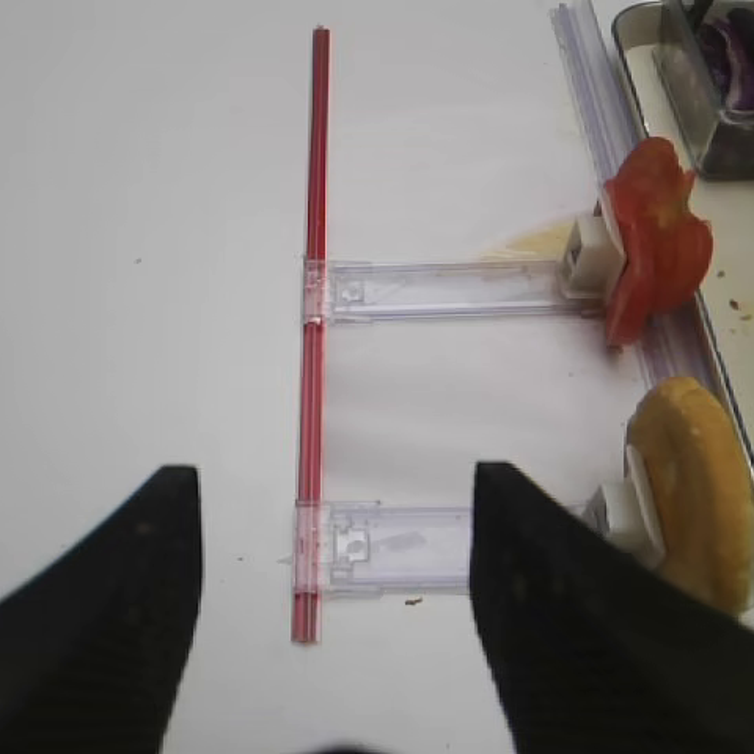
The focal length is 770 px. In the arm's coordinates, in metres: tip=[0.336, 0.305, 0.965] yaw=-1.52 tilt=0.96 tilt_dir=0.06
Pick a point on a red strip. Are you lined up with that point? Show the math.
Red strip: pixel (310, 424)
Spot straight below the gripper: (341, 716)
Gap right in the picture ≈ -0.013 m
Gap up in the picture ≈ 0.124 m
Picture right, in the arm's axes = (cos(yaw), sin(yaw)) = (cos(-1.52), sin(-1.52)) = (0.051, -0.999)
Picture up, in the arm's axes = (-sin(yaw), cos(yaw)) = (0.999, 0.051)
Move = gap right × picture right + gap up × picture up = -0.013 × (0.051, -0.999) + 0.124 × (0.999, 0.051) = (0.123, 0.019) m
Target = tip + move = (0.336, 0.305) + (0.123, 0.019) = (0.459, 0.324) m
Length of the move = √(0.123² + 0.019²) = 0.124 m
Lined up (within 0.02 m)? 0.124 ≥ 0.02, so no
